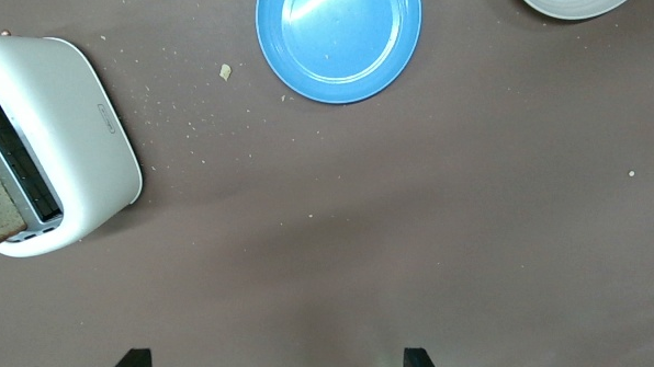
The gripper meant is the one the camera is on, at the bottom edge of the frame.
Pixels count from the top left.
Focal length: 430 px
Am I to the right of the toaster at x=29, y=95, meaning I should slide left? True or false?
true
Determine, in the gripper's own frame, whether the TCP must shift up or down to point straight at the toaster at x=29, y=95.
up
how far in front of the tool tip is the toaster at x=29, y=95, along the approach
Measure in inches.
approx. 10.0 inches
